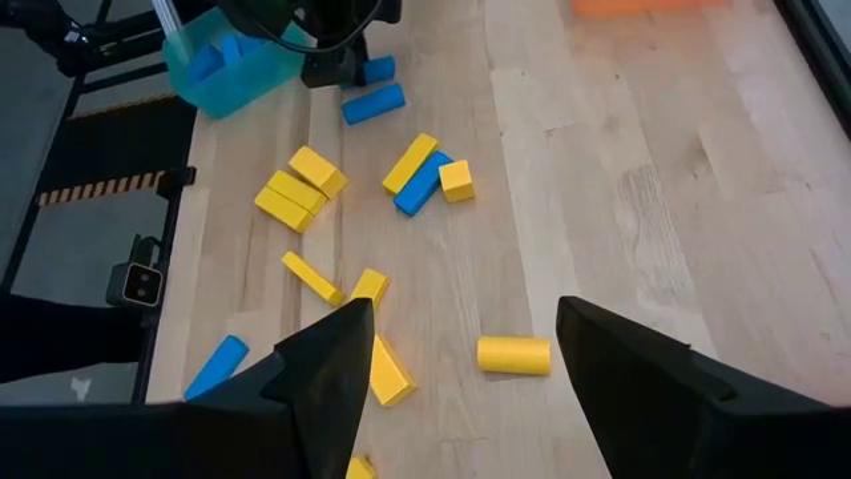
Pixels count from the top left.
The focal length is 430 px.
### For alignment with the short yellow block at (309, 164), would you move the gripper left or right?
Left!

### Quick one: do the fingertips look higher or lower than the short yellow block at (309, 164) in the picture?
The fingertips are lower in the picture.

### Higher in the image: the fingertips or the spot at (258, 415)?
The fingertips are higher in the image.

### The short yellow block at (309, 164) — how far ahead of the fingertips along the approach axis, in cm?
Roughly 39.3cm ahead of the tips.

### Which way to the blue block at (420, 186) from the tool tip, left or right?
My answer: left.

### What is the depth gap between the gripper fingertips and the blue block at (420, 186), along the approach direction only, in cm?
Close to 35.2cm.

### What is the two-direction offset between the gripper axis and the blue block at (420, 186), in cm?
Move 1.8cm to the left and 5.1cm down.

